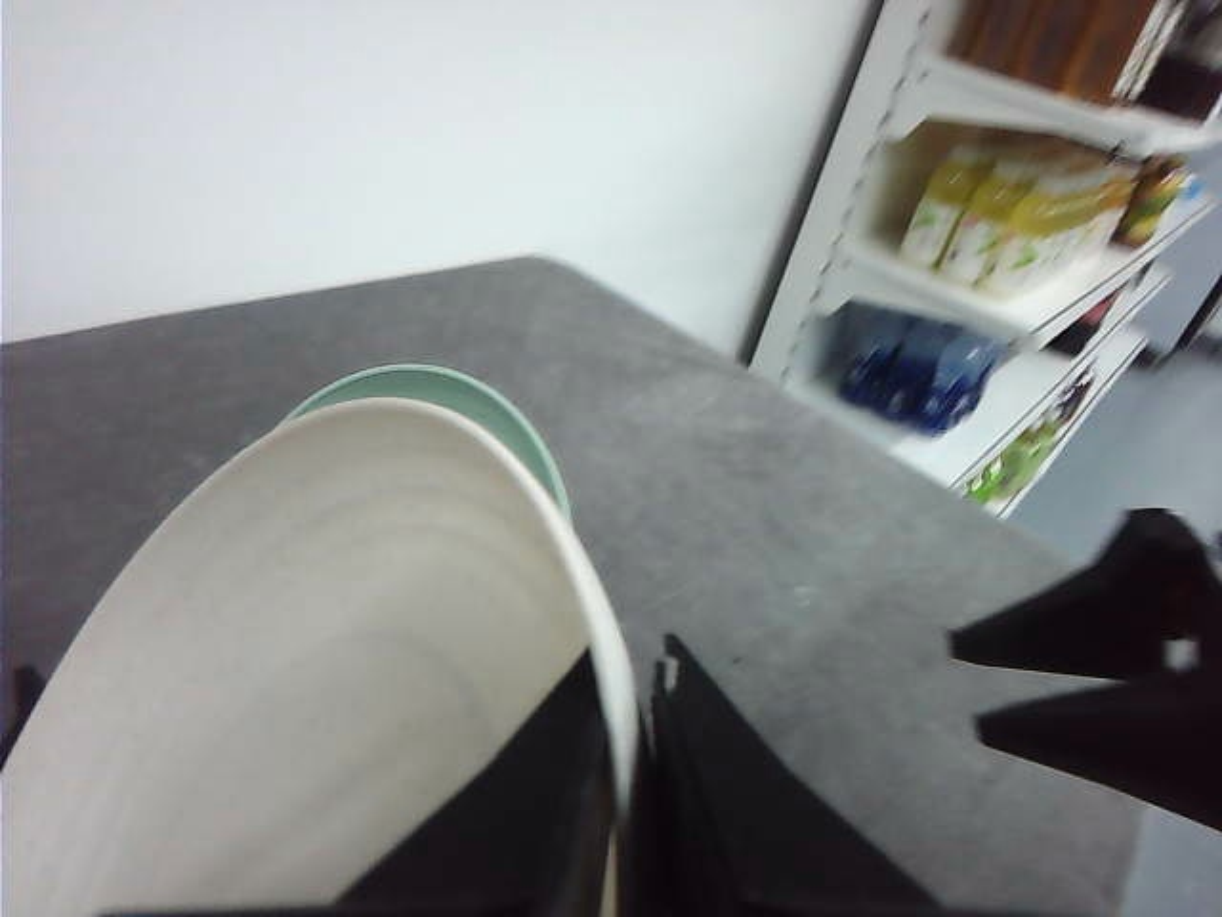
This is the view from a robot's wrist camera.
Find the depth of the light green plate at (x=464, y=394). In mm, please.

430 mm

